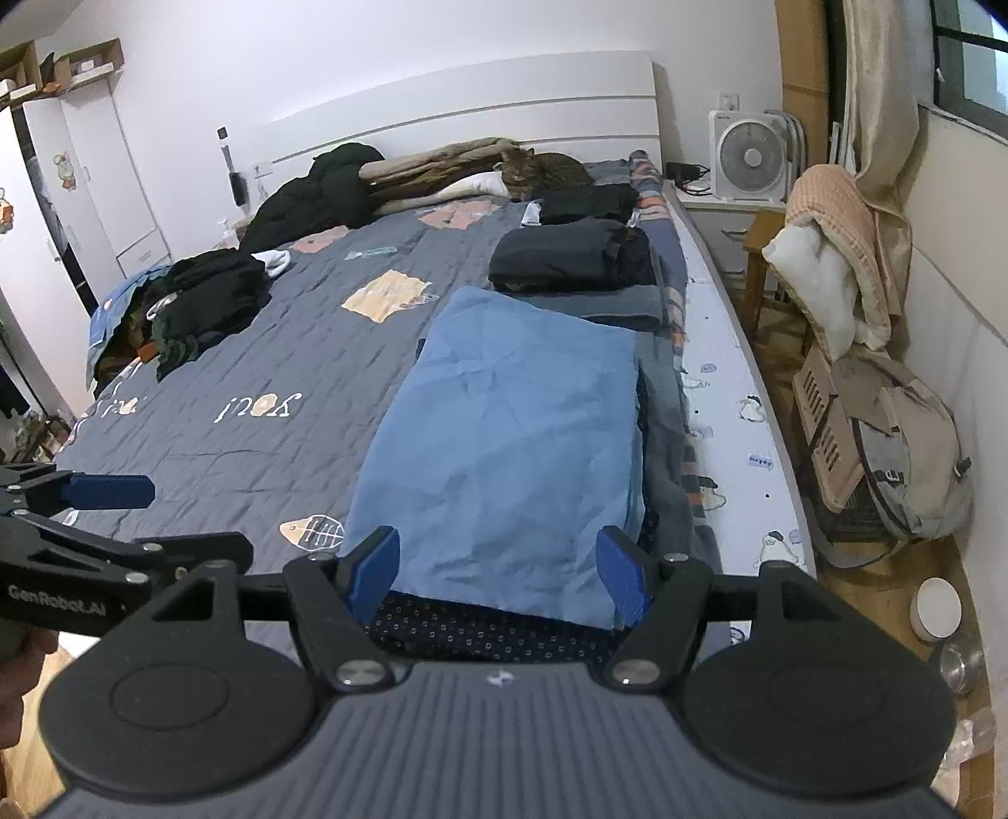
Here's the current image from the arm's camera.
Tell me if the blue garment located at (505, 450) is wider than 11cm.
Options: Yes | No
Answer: Yes
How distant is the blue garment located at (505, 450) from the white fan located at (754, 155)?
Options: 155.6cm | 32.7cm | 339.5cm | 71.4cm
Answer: 155.6cm
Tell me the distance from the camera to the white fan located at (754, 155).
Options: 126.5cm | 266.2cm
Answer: 126.5cm
